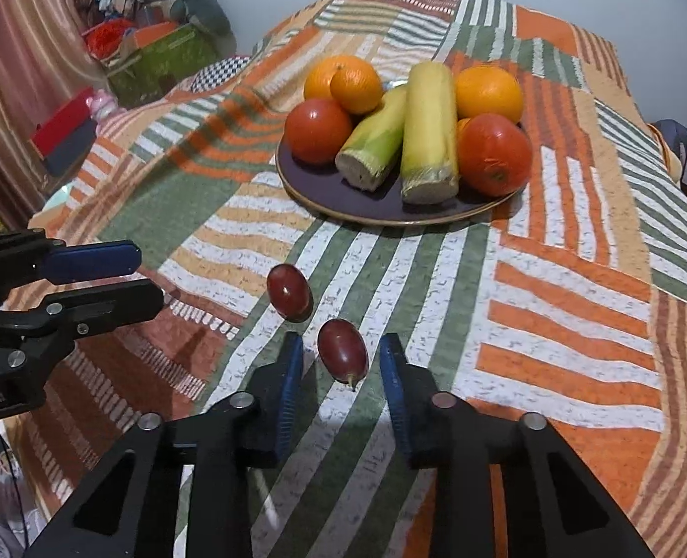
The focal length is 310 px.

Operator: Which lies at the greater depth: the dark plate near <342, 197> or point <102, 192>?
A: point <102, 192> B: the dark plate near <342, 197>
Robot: A
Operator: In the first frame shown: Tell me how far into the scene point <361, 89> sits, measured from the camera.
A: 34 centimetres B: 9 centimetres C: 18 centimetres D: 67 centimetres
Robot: C
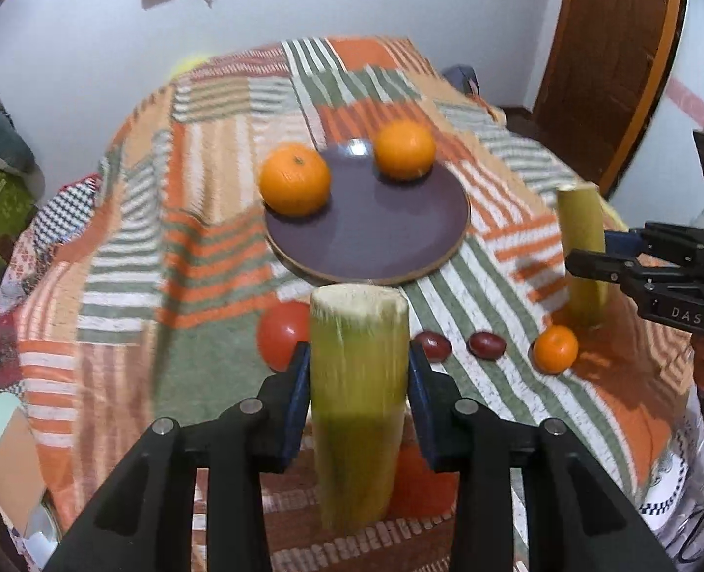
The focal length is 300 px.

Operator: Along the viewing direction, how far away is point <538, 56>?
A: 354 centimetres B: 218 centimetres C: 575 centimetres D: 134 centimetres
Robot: D
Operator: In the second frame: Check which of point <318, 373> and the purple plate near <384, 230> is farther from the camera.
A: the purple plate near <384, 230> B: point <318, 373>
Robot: A
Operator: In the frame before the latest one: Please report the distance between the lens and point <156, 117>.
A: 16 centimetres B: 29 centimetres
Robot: B
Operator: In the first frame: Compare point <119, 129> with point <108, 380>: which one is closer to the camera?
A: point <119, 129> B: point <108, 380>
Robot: B
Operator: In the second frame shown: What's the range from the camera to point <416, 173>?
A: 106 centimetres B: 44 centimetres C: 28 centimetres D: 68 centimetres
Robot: C
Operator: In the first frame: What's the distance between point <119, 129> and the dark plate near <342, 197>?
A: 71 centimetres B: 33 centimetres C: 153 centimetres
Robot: B
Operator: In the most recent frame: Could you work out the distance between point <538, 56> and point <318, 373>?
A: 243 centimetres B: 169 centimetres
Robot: A
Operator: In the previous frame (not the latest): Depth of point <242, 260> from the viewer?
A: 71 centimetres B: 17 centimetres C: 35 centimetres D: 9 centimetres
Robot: B
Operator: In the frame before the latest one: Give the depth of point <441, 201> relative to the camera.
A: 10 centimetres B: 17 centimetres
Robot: B
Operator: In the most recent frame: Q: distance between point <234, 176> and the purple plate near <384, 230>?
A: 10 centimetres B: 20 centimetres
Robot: B
